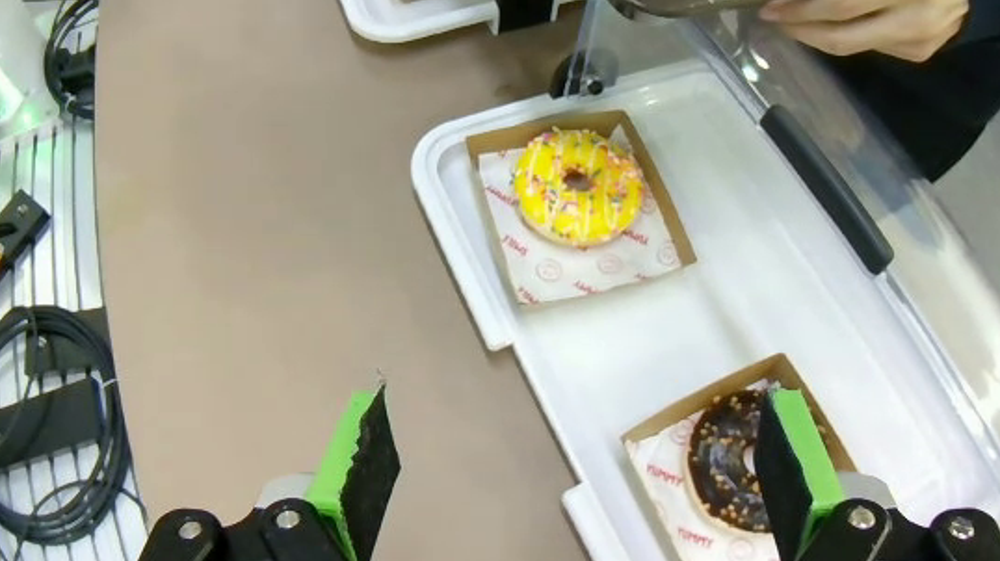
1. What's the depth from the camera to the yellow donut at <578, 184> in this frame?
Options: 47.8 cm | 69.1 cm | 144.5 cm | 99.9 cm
47.8 cm
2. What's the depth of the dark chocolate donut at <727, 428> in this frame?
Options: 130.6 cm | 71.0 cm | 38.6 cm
38.6 cm
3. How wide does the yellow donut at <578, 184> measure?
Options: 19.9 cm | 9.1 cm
9.1 cm
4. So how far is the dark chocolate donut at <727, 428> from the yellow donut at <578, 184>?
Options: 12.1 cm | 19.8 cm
19.8 cm
